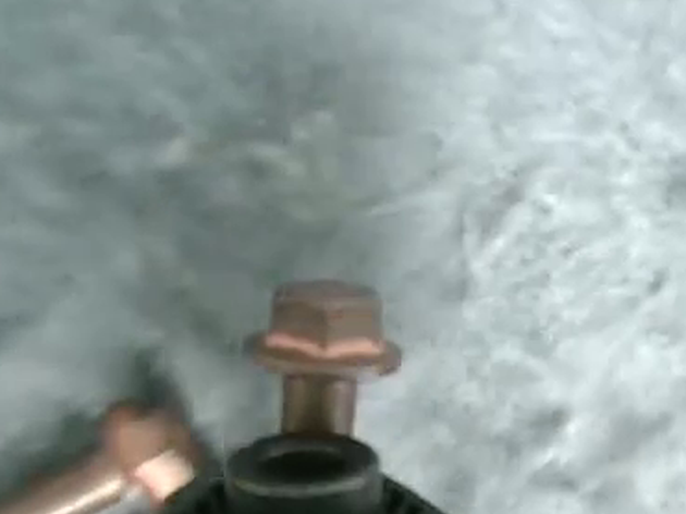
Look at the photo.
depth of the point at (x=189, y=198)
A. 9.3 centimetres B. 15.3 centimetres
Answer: B.
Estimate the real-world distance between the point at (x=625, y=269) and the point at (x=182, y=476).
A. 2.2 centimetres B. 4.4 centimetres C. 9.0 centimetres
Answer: C.
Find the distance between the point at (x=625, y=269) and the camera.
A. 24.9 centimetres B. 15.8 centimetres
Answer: B.
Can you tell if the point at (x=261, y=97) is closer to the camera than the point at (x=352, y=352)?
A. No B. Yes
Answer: A.
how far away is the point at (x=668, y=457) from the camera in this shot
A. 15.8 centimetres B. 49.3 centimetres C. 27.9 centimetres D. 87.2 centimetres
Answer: A.
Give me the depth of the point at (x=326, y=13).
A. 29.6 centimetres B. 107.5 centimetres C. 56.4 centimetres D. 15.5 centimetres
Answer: D.
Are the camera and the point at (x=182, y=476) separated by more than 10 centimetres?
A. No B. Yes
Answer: B.
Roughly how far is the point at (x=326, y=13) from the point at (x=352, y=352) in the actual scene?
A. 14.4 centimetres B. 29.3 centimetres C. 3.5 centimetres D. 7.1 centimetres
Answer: D.
